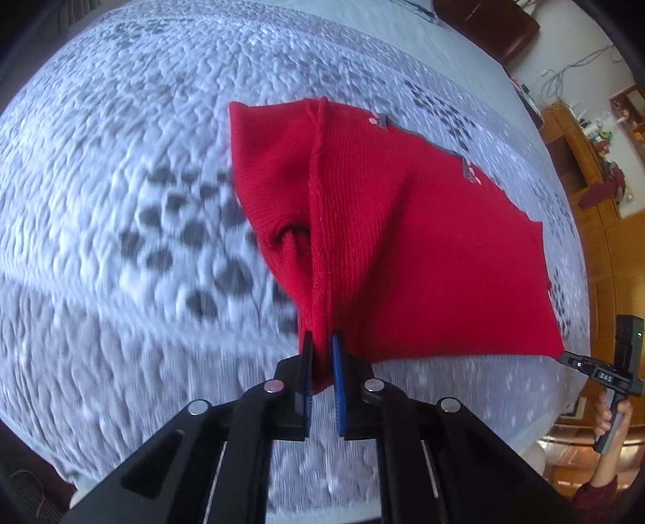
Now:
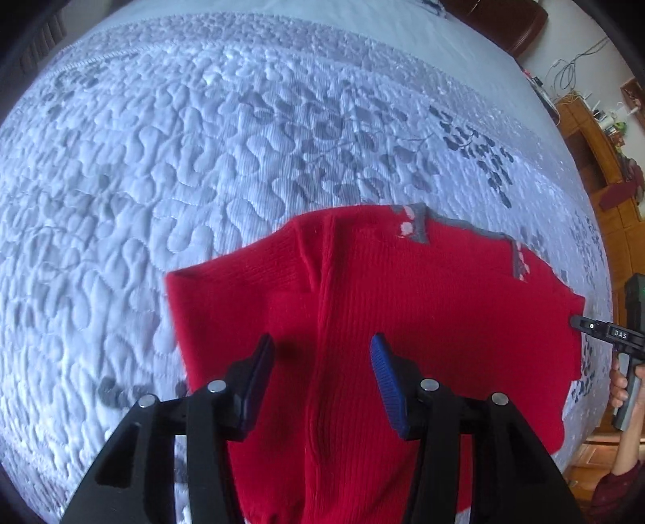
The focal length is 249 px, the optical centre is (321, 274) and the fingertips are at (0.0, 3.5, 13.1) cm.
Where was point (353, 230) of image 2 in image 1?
[337, 111]
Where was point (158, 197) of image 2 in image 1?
[221, 91]
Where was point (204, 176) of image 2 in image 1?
[252, 86]
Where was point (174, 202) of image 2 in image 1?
[233, 94]
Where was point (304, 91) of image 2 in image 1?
[315, 58]
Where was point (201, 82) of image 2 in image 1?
[247, 42]
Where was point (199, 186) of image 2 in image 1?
[249, 90]
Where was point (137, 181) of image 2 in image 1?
[206, 83]
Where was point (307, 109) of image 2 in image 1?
[317, 67]
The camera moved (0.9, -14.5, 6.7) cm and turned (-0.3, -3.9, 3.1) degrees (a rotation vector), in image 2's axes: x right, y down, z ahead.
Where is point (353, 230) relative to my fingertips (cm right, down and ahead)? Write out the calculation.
Same point in image 1: (337, 111)
Lens distortion: too large to triangulate
Depth by eye ≈ 16.8 cm
Right of the camera = (x - centre x) * depth / focal length = (353 - 321) * 16.8 / 249 = 2.2 cm
Down from the camera = (y - centre y) * depth / focal length = (230 - 274) * 16.8 / 249 = -3.0 cm
Offset = (right, down, depth) - fingertips = (2.2, -3.0, 16.8) - (0.0, 3.5, 13.1) = (2.2, -6.5, 3.7) cm
Between the fingers? no
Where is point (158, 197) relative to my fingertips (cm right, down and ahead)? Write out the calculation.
Same point in image 1: (221, 91)
Lens distortion: too large to triangulate
Depth by eye ≈ 14.5 cm
Right of the camera ≈ -11.8 cm
Down from the camera ≈ -5.6 cm
Offset = (right, down, depth) - fingertips = (-11.8, -5.6, 14.5) - (0.0, 3.5, 13.1) = (-11.8, -9.1, 1.4) cm
Between the fingers? no
